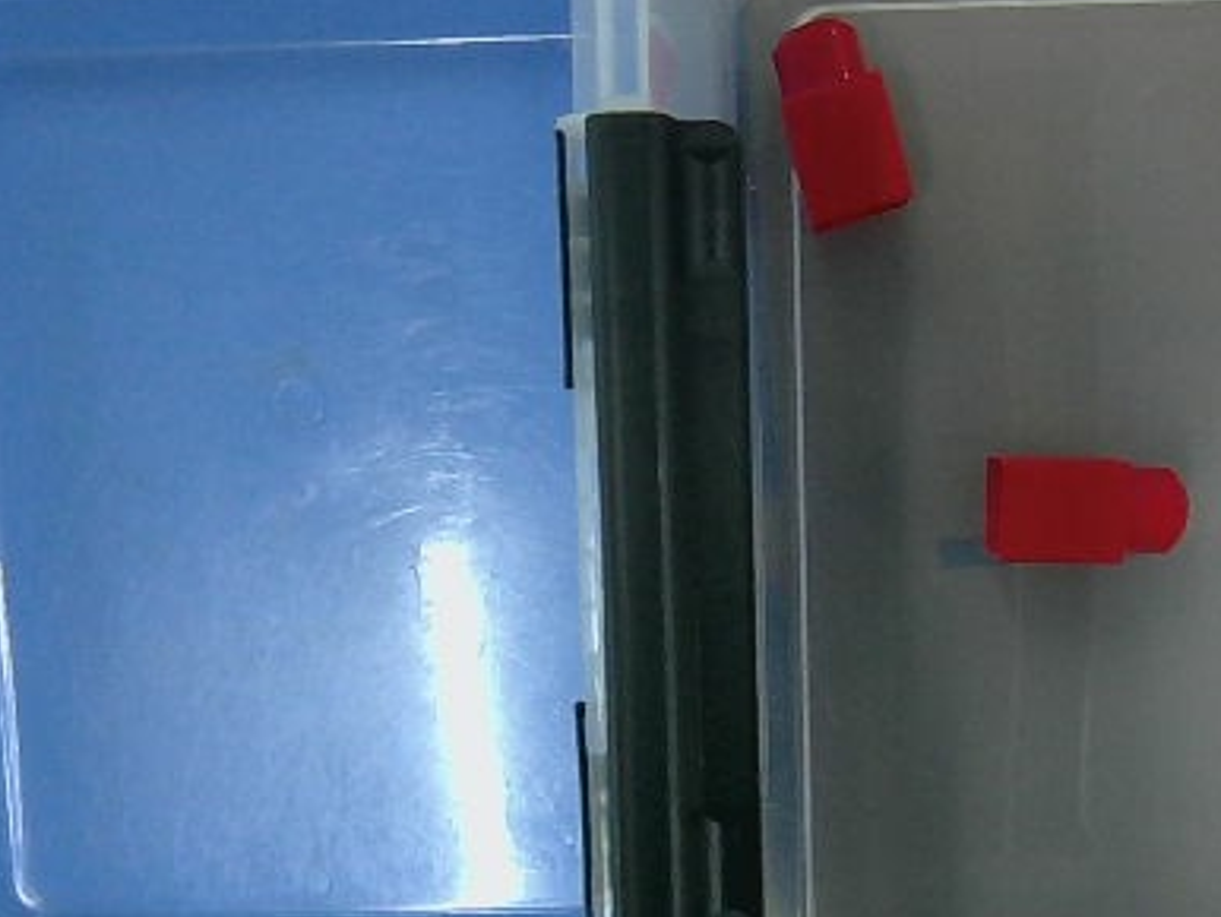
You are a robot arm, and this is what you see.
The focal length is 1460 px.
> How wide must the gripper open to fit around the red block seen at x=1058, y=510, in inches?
1.2 inches
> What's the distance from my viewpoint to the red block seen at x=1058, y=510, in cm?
43.9 centimeters
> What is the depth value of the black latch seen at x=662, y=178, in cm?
29.7 centimeters
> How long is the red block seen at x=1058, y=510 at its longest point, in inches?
2.4 inches
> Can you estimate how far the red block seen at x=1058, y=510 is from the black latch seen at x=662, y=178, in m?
0.191 meters
